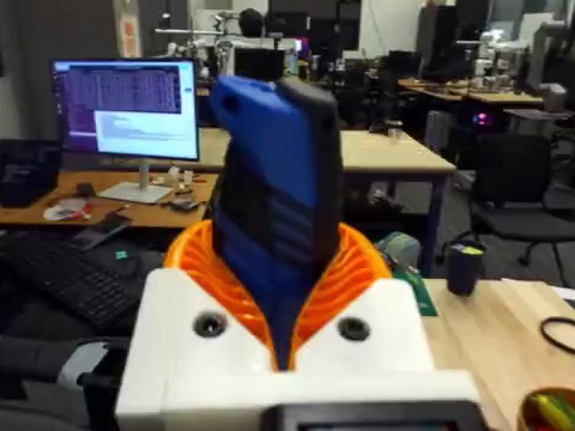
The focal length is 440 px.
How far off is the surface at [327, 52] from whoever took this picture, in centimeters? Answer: 510.5 cm
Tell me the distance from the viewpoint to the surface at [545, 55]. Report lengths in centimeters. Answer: 418.0 cm
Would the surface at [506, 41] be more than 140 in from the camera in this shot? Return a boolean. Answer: true
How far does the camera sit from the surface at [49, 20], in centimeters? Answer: 284.6 cm
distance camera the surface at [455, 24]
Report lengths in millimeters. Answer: 5117 mm
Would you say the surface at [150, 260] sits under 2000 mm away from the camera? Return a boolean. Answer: true
